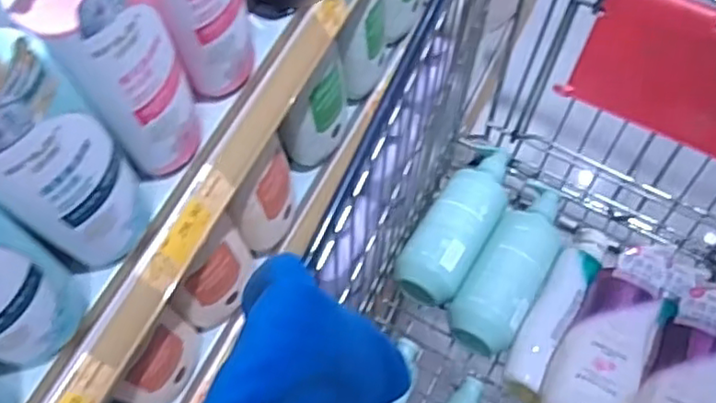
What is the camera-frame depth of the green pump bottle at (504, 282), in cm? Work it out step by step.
Edge pixels: (553, 189), (467, 347)
Real size parallel to the image plane ≈ 21.6 cm
Apparent size = √((553 - 467)² + (347 - 189)²) = 180 px
Focal length ≈ 660 px
Depth = focal length · real size / apparent size = 660 · 21.6 / 180 = 79.2 cm
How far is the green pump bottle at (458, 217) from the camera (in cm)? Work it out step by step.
Edge pixels: (501, 149), (414, 299)
Real size parallel to the image plane ≈ 21.2 cm
Apparent size = √((501 - 414)² + (299 - 149)²) = 173 px
Depth = focal length · real size / apparent size = 660 · 21.2 / 173 = 80.9 cm
